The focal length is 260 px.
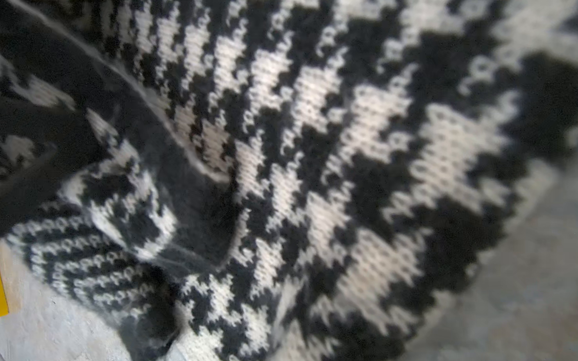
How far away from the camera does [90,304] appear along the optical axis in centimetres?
12.7

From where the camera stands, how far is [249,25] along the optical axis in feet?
0.31

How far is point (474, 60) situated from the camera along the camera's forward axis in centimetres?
5.9

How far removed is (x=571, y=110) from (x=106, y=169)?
140 mm

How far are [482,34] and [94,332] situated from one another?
0.29 m

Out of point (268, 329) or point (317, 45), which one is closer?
point (317, 45)

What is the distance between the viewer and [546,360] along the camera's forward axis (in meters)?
0.06

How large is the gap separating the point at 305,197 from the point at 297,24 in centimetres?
5.1

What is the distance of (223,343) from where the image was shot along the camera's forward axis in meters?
0.12

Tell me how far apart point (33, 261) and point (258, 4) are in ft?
0.46

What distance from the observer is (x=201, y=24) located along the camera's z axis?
0.11 meters

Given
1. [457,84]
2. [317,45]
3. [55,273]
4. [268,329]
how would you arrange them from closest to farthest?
[457,84] → [317,45] → [268,329] → [55,273]

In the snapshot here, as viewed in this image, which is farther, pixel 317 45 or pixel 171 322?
pixel 171 322

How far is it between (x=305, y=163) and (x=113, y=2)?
134 mm

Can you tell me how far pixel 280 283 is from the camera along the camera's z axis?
3.86 inches

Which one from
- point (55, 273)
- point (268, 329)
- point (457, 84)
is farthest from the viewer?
point (55, 273)

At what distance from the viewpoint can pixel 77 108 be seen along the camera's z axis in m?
0.11

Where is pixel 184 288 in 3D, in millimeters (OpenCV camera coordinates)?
(-52, 50, 130)

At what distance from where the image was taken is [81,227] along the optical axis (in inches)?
4.65

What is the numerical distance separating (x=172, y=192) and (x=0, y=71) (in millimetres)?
94

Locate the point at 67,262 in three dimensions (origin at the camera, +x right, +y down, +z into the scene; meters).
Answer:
(-0.101, 0.035, 0.119)

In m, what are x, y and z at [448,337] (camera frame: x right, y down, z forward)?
(0.043, 0.040, 0.069)
